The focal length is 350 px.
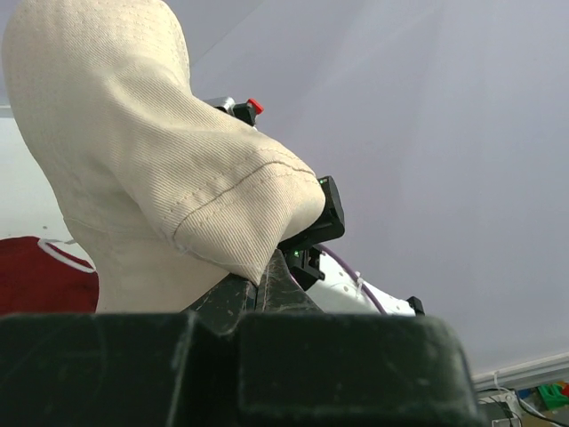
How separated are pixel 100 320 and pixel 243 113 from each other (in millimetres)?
342

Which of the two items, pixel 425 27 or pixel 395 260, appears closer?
pixel 425 27

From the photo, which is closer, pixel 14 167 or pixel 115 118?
pixel 115 118

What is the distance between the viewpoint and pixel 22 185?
0.60 m

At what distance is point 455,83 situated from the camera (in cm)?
71.1

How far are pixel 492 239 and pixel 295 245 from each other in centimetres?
55.9

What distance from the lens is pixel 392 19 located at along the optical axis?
2.376 ft

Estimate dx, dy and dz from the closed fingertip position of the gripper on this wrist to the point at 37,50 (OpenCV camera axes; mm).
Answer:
(-103, -92, 6)

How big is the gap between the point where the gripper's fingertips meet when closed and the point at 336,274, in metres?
0.33

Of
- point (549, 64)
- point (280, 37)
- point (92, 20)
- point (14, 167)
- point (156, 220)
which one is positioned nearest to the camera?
point (156, 220)

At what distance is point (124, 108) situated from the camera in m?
0.14

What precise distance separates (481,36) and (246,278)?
79.4 centimetres

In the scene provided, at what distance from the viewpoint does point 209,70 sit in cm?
90.3

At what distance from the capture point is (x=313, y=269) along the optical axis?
1.439ft

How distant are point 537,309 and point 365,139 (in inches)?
20.83

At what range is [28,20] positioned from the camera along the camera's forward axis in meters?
0.16

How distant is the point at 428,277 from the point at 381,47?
533mm

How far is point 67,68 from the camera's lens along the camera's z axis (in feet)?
0.49

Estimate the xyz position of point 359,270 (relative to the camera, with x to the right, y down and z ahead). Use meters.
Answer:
(0.207, 0.137, 0.884)

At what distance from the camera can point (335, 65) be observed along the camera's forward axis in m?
0.79

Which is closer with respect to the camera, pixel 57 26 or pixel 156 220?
pixel 156 220

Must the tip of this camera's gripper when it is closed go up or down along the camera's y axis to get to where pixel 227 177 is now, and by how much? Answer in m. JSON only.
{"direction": "up", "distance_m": 0.030}

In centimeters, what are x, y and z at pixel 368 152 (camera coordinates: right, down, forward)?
(21.0, -14.9, 80.7)

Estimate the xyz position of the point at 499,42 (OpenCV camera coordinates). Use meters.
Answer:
(0.429, -0.338, 0.668)

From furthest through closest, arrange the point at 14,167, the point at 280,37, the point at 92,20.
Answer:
the point at 280,37
the point at 14,167
the point at 92,20

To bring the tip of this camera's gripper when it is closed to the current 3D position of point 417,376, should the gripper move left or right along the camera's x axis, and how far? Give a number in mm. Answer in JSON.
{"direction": "right", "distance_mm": 18}

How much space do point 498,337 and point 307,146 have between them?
2.080 ft
